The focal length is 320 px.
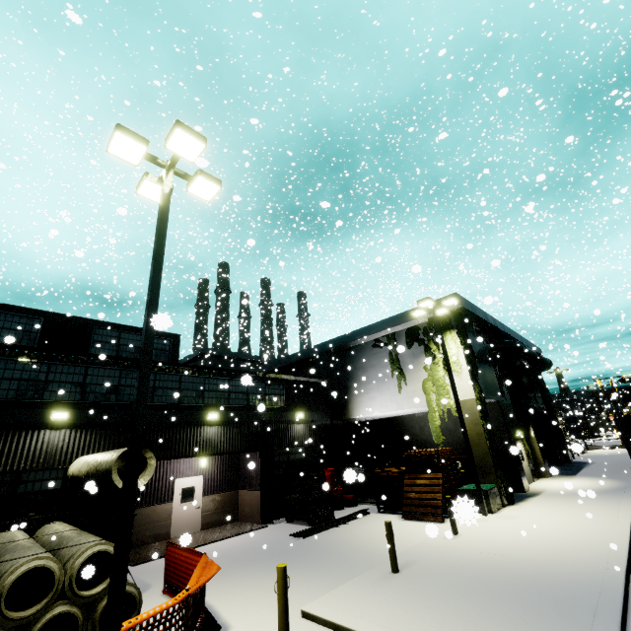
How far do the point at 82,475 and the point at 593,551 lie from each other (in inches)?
597

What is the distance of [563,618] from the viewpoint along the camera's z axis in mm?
5809

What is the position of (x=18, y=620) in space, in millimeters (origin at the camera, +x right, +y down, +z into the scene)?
(-5660, 5811, 6008)

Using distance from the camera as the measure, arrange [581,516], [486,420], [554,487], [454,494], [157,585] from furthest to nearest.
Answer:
1. [554,487]
2. [486,420]
3. [454,494]
4. [581,516]
5. [157,585]

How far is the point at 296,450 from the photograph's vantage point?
1914 centimetres

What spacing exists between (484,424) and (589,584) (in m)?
9.25

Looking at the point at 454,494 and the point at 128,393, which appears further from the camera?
the point at 454,494

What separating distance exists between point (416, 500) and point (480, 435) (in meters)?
4.58

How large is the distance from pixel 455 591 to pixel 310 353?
60.6 ft

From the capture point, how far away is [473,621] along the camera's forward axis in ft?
19.6

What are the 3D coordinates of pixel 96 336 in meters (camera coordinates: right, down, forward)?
(-11.28, 1.09, 16.22)

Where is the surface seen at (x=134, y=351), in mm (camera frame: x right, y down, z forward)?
(-9919, 1973, 17297)

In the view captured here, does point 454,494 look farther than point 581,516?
Yes

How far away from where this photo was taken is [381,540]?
1184cm

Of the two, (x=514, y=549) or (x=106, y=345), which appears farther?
(x=106, y=345)

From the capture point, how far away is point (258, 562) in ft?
35.2

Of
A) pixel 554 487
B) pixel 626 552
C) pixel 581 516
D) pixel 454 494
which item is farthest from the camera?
pixel 554 487

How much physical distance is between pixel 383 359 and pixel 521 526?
11340 mm

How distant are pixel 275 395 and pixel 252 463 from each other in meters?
15.1

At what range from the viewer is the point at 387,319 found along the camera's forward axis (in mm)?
20562

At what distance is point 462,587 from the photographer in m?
7.36

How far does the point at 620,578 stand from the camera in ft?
23.1

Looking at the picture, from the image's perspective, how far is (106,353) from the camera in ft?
53.6
